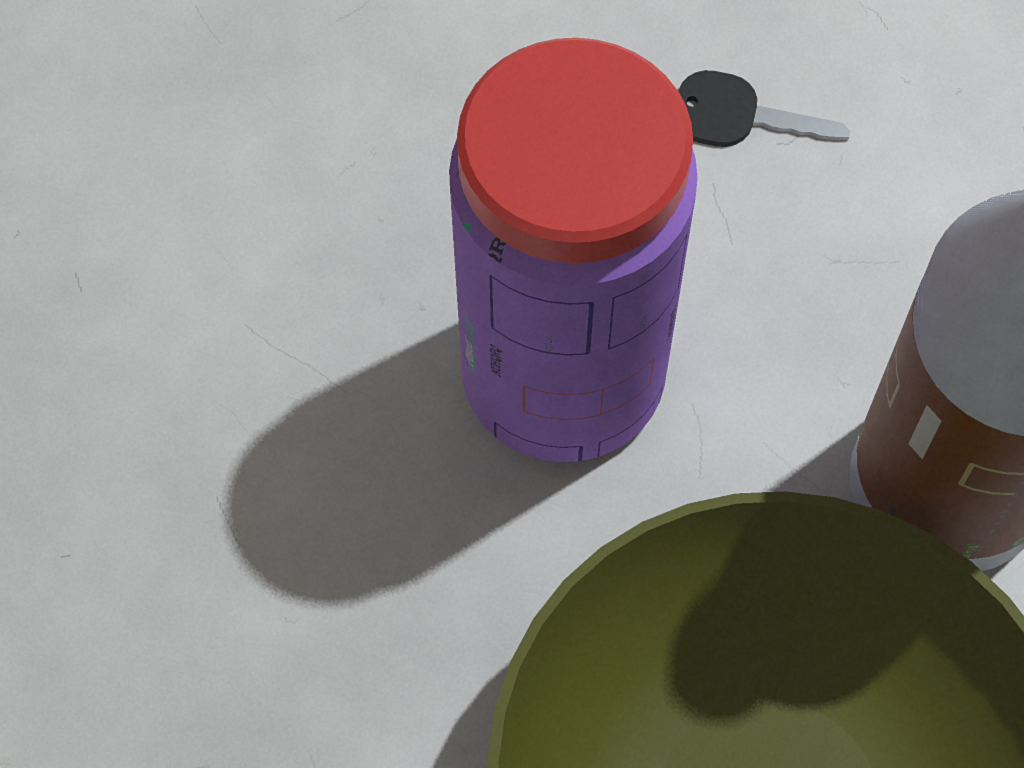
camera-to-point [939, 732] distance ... 57.6 cm.
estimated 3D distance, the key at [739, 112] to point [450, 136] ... 9.5 cm.
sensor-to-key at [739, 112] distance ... 66.8 cm.
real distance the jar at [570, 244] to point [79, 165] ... 23.6 cm.
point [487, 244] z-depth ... 50.8 cm.
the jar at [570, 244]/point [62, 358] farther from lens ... Point [62, 358].
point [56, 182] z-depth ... 66.2 cm.
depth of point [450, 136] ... 66.8 cm.
